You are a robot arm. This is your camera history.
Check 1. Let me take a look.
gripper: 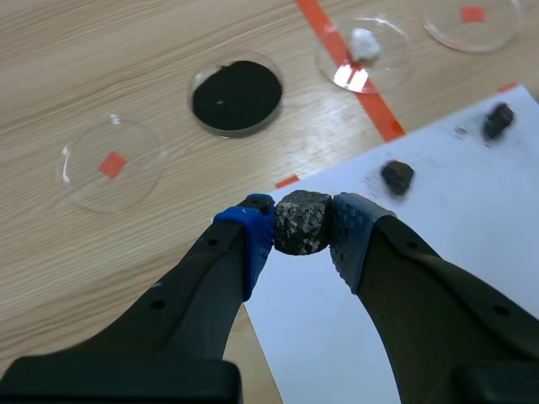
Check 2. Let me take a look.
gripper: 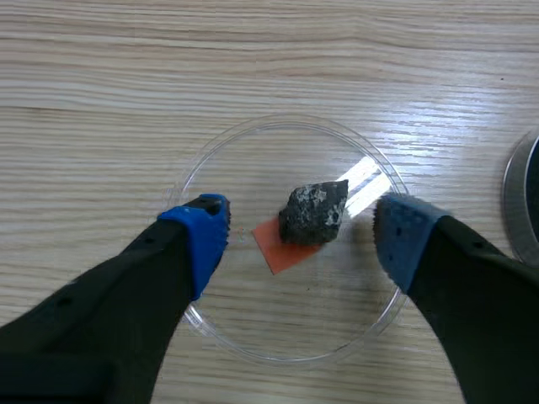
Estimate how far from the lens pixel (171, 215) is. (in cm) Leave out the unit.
10.3

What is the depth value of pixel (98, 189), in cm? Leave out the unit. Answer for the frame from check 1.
28.5

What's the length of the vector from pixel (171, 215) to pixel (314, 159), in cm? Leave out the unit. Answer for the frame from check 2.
6.1

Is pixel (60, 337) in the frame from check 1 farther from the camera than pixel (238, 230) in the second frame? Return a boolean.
True

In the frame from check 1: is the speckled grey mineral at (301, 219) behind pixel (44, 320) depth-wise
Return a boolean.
False

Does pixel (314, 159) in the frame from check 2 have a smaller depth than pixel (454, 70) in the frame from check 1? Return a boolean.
True

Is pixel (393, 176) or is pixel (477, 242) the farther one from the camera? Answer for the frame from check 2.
pixel (393, 176)

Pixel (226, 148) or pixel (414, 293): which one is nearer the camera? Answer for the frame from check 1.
pixel (414, 293)

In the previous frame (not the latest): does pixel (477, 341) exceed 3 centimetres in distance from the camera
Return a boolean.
True

